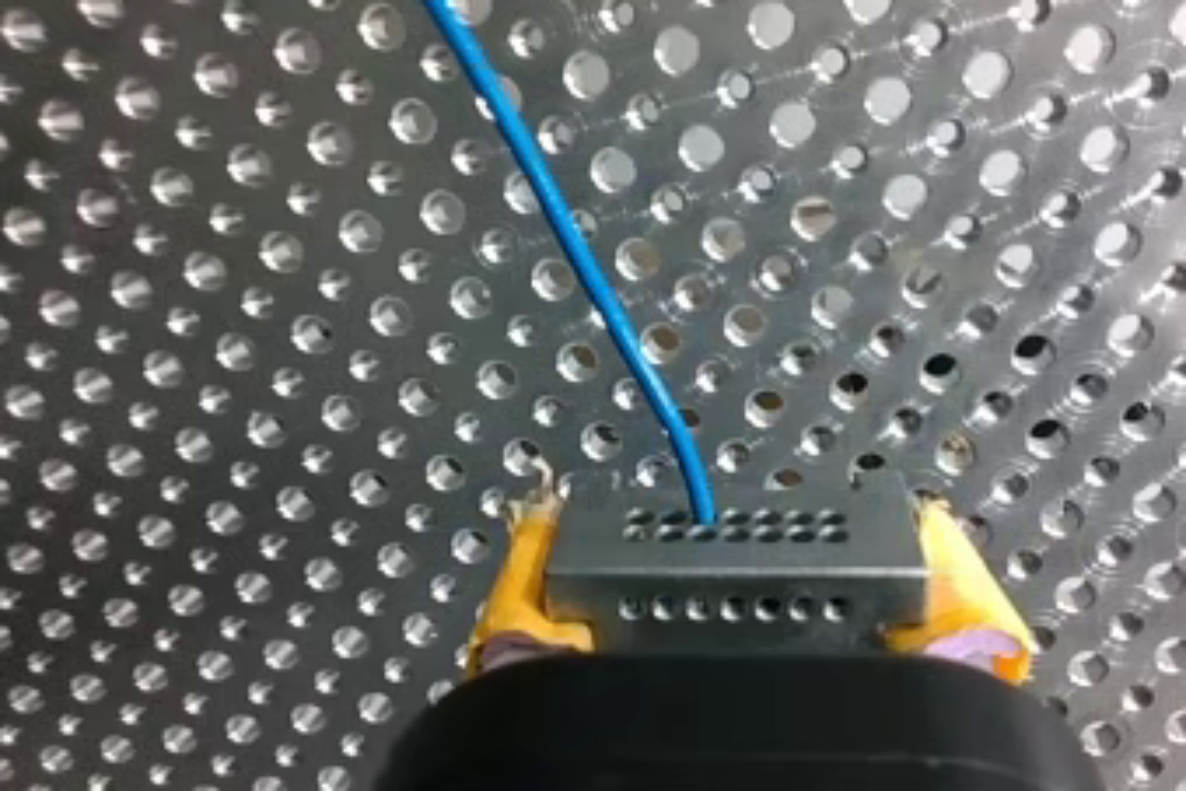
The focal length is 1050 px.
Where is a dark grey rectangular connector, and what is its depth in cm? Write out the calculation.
Location: (788, 579)
Endpoints: (551, 565), (925, 565)
Span in pixels = 925 − 551 = 374 px
Actual span ≈ 4.0 cm
Depth = focal length × actual span ÷ span in pixels = 1050 × 4.0 ÷ 374 = 11.2 cm
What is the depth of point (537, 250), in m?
0.24
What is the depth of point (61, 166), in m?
0.24
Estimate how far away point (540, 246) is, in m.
0.23
